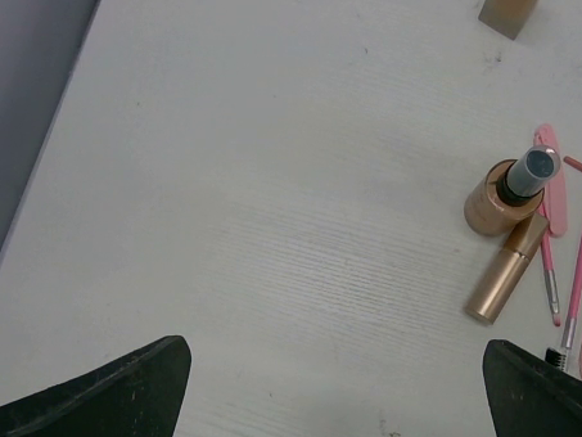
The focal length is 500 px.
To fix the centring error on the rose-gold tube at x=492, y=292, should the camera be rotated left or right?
right
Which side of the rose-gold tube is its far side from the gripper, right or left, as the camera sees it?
right
